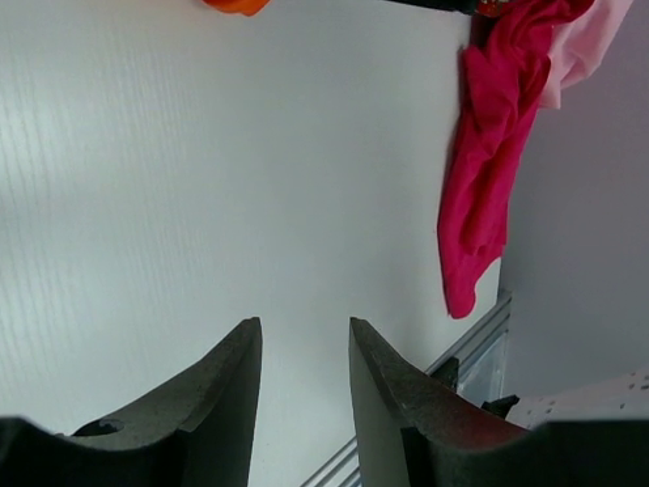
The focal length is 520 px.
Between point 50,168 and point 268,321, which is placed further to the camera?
point 268,321

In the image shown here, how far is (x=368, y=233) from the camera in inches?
18.36

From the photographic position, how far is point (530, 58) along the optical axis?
21.58 inches

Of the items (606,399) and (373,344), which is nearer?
(373,344)

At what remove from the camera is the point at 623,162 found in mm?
685

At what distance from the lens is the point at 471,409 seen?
0.272 feet

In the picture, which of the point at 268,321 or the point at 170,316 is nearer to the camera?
the point at 170,316

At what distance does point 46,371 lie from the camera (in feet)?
0.826

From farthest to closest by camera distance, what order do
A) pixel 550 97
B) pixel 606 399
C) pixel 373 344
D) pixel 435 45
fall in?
pixel 550 97 → pixel 435 45 → pixel 606 399 → pixel 373 344

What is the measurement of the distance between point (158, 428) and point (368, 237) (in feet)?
1.327

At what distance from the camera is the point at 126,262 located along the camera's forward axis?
0.277 m

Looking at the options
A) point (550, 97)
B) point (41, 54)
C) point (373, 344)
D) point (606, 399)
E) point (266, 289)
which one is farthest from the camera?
point (550, 97)

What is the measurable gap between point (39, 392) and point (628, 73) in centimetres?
71.8

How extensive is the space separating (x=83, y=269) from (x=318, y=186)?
0.628 feet

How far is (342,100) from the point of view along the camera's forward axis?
39.9 centimetres

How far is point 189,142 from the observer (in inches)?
11.58

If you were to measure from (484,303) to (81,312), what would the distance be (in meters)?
0.608

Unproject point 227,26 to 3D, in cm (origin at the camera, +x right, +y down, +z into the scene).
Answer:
(-5.7, -12.5, 30.0)

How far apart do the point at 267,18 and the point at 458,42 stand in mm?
275

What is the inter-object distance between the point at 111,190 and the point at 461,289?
0.471m

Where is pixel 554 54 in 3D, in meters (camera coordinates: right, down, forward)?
(0.249, -0.205, 0.569)

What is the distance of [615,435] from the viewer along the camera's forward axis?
0.108ft

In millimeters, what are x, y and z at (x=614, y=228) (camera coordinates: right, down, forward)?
(397, -20, 714)
